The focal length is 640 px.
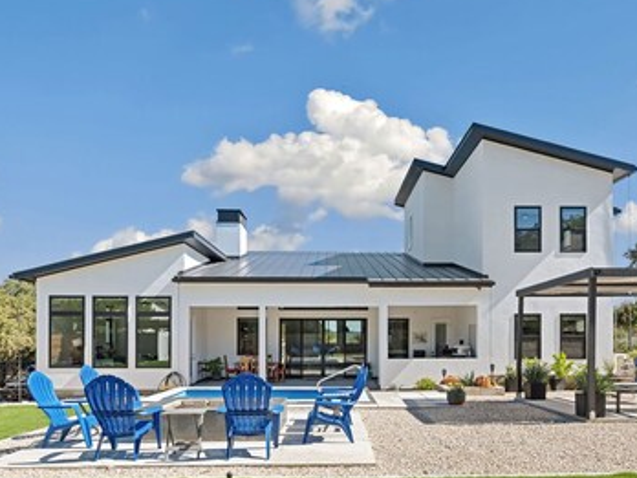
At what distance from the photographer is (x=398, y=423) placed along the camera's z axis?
11530 mm

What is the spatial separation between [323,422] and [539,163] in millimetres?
12786

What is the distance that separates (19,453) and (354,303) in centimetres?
1055

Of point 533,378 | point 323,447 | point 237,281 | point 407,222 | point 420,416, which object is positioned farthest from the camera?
point 407,222

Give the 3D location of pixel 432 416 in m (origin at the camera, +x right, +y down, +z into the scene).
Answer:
(2.27, 3.51, 12.47)

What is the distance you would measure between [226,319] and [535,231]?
10226 millimetres

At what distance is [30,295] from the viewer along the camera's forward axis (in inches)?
1466

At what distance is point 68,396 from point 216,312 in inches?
199

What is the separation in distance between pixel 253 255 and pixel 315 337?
13.7 ft

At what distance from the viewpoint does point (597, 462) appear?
313 inches

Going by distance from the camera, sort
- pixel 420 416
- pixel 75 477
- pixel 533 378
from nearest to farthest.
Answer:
pixel 75 477 < pixel 420 416 < pixel 533 378

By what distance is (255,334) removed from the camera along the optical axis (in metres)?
21.2

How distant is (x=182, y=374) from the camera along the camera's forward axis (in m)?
18.0

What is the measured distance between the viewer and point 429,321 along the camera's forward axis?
20.8m

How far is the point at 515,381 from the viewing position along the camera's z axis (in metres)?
16.5

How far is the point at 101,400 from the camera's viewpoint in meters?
8.50

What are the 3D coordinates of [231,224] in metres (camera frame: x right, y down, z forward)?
(-3.00, -0.50, 22.37)

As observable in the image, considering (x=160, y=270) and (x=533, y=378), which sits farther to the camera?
(x=160, y=270)

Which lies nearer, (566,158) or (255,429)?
(255,429)

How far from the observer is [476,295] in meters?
18.5

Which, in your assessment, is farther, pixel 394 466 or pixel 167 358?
pixel 167 358

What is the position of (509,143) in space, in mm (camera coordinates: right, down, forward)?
(5788, -2863, 19094)

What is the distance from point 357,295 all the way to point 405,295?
1398 mm
